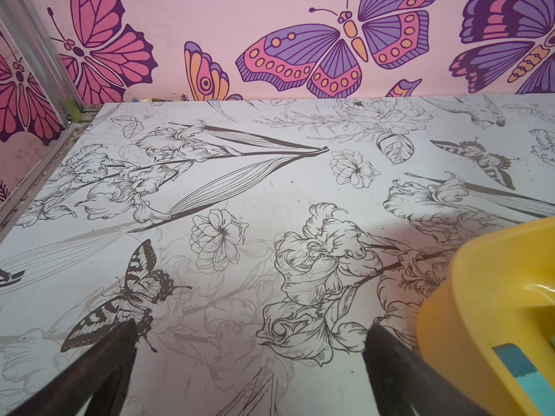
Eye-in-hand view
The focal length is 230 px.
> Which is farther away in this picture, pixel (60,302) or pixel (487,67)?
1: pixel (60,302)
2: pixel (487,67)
2
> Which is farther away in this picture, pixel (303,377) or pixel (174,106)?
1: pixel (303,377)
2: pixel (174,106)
2
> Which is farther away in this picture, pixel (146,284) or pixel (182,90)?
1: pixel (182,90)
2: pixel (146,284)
1
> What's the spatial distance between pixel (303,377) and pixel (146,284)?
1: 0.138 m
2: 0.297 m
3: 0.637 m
1
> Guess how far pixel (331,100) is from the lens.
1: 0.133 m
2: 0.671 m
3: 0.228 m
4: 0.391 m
4
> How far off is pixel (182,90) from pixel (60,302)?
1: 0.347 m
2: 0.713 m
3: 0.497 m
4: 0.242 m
1
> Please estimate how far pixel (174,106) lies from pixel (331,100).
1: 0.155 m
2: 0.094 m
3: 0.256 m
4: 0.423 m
3
